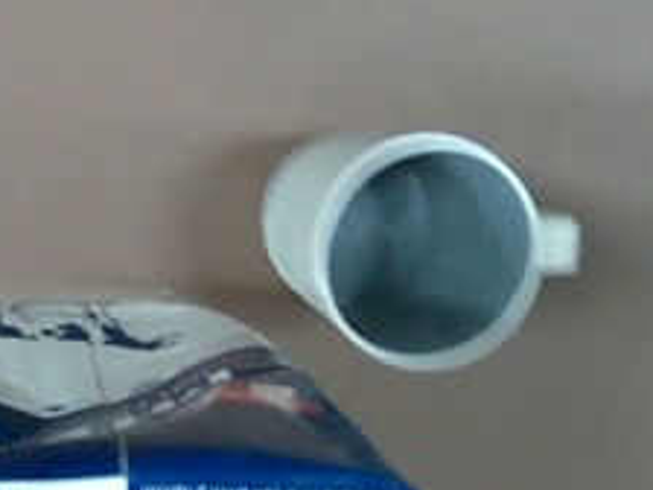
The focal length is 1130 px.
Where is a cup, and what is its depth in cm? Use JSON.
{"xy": [415, 240], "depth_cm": 48.2}
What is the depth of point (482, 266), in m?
0.43
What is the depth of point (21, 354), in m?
0.15
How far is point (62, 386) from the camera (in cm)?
13.8
